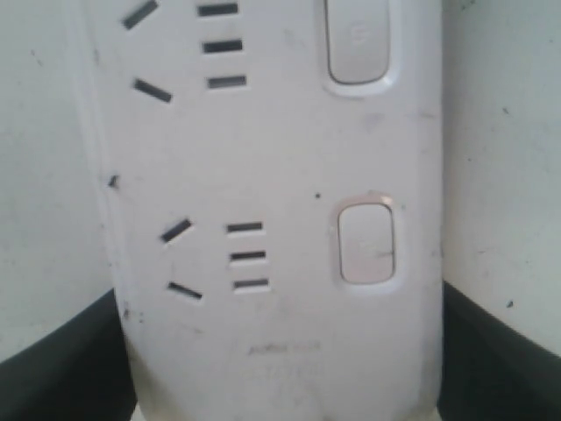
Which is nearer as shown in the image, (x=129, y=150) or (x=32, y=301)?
(x=129, y=150)

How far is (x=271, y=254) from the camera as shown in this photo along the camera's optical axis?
0.254 feet

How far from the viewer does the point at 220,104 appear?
0.231 ft

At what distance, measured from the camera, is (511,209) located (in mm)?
123

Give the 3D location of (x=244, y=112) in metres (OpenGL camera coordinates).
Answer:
(-0.006, 0.013, -0.071)

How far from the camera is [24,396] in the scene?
63 millimetres

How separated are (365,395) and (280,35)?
2.68 inches

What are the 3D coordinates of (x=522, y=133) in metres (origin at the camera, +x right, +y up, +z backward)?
(0.066, 0.015, -0.118)

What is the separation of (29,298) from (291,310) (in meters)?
0.083

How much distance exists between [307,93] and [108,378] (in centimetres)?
6.4

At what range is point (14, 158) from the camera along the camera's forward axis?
0.113 meters

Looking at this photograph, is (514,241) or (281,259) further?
(514,241)

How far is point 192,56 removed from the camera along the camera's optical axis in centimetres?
6.9

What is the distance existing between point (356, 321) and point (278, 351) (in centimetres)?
1.6

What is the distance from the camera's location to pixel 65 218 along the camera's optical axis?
0.119 m

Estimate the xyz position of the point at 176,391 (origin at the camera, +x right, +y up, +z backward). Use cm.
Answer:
(-2.0, -3.9, -8.5)

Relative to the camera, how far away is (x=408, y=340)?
0.082 metres

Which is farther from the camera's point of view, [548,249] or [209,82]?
[548,249]

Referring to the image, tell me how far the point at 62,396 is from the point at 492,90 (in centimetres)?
11.7

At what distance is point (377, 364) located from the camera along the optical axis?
0.083 m

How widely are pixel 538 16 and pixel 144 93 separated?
3.97 inches
